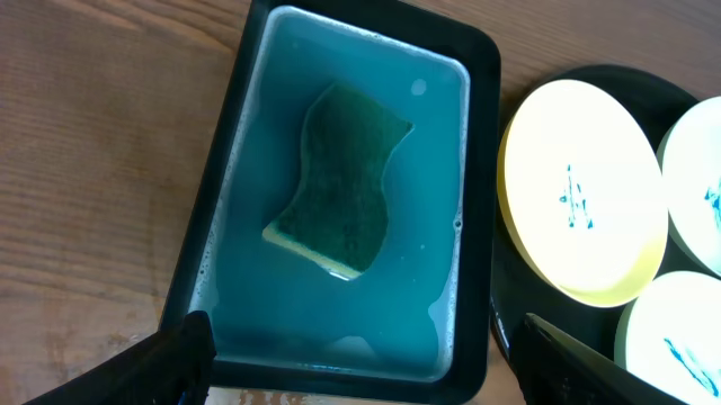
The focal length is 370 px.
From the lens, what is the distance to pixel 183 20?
0.261m

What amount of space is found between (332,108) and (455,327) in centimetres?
17.3

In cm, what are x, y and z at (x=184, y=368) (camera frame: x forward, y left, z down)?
(8.2, 4.1, 3.7)

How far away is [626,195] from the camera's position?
32.2cm

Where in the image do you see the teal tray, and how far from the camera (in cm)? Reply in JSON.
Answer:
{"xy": [484, 134], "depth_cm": 28.2}

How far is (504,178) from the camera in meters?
0.266

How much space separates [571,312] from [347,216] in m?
0.202

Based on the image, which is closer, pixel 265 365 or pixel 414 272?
pixel 265 365

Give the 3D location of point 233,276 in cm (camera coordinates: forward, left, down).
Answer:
(22.7, 8.1, 4.5)

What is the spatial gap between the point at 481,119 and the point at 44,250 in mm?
302

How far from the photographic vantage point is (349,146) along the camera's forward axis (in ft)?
0.795

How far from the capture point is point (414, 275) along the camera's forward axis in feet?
0.851

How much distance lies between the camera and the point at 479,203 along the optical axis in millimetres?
268

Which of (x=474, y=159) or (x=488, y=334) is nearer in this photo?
(x=488, y=334)

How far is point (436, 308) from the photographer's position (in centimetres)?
25.7

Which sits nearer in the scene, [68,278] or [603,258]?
[68,278]

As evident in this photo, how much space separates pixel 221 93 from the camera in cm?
25.6

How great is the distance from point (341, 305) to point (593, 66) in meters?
0.320
